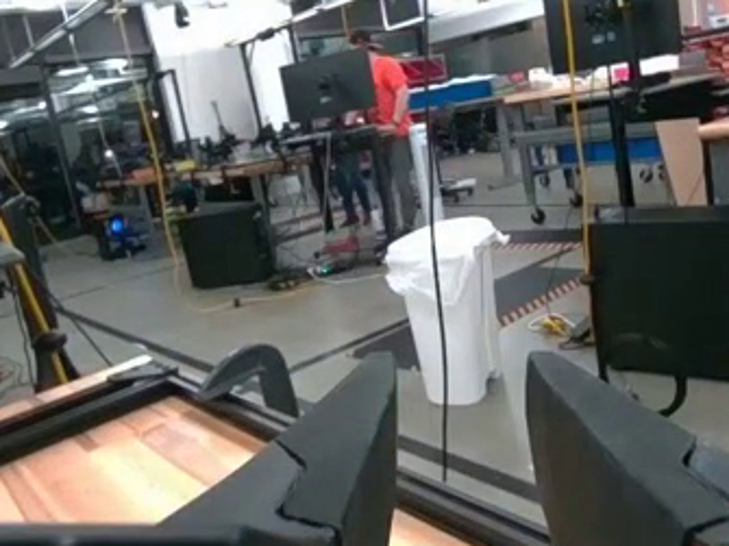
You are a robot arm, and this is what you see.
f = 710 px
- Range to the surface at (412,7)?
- It's 5.51 m away.
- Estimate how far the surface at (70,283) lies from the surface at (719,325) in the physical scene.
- About 4.52 m.
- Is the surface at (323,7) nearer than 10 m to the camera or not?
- Yes.
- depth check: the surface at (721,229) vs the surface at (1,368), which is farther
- The farther one is the surface at (1,368).
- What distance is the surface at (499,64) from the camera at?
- Estimated at 5.11 m.
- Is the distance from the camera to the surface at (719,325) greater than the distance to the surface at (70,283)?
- No.
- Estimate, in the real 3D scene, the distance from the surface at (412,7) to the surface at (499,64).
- ~0.92 m
